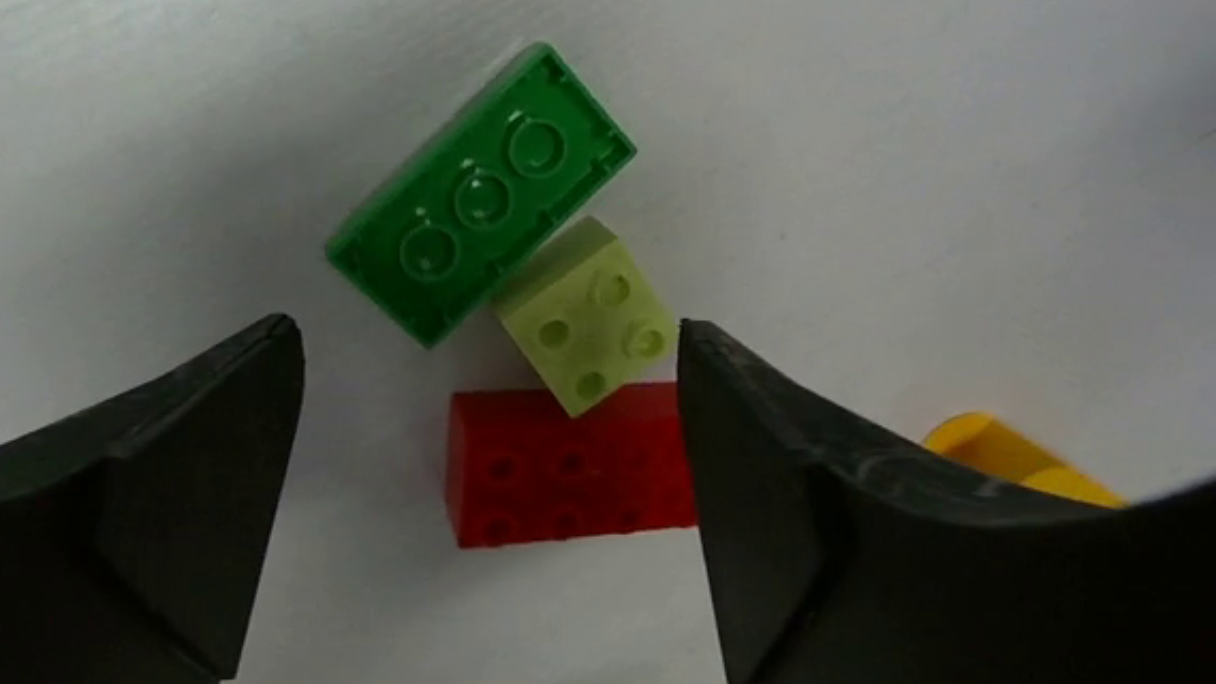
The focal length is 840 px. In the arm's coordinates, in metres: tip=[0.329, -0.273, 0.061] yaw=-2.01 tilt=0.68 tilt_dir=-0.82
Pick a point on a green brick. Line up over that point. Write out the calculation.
Green brick: at (524, 154)
Spot straight below the gripper: (444, 278)
Gap right in the picture: about 0.019 m
Gap up in the picture: about 0.026 m
Picture right, in the arm's axes = (cos(yaw), sin(yaw)) = (cos(-2.01), sin(-2.01)) = (-0.425, -0.905)
Picture up, in the arm's axes = (-sin(yaw), cos(yaw)) = (0.905, -0.425)
Move = gap right * picture right + gap up * picture up = 0.019 * (-0.425, -0.905) + 0.026 * (0.905, -0.425) = (0.015, -0.028) m
Target = tip + move = (0.329, -0.273) + (0.015, -0.028) = (0.344, -0.301) m
Distance to move = sqrt(0.015^2 + (-0.028)^2) = 0.032 m
Already lined up (within 0.02 m)? 0.032 >= 0.02, so no
